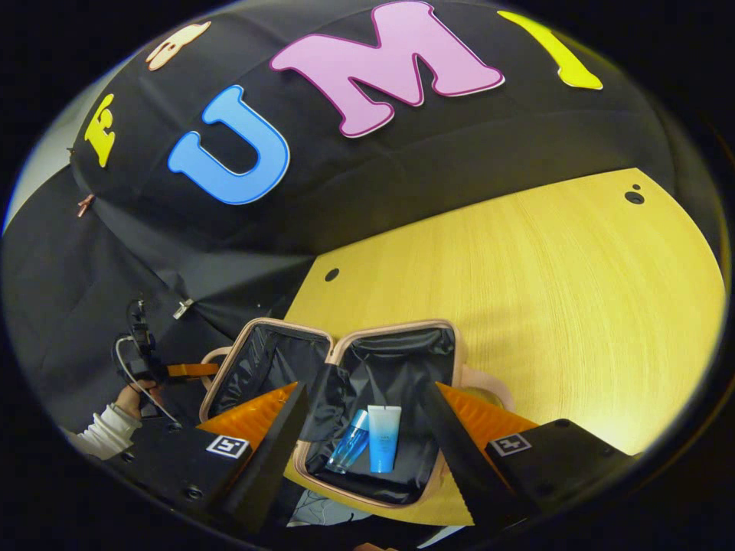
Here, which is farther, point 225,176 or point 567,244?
point 225,176

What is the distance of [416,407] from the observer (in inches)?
12.80

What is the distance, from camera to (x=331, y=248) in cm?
77.4

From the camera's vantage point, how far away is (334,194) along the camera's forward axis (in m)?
0.581

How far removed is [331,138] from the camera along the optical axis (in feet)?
1.452

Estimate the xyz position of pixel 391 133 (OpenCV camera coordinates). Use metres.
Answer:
(0.052, -0.330, 0.424)

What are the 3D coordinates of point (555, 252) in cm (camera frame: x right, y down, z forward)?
(35.7, -5.1, 36.4)

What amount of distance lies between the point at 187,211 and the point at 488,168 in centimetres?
83.3

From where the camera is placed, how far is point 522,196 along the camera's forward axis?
0.506 m

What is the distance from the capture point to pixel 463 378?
0.967 ft

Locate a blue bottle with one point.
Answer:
[349, 450]

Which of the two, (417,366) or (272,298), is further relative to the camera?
(272,298)

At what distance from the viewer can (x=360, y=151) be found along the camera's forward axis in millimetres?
467

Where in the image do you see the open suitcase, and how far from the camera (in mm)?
[335, 348], 422 mm

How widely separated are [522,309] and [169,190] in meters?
0.923

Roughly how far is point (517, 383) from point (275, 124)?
692mm

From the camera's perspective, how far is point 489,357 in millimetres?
324

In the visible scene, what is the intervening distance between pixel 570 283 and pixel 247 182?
0.728 metres

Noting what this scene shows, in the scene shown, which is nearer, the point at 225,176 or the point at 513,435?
the point at 513,435
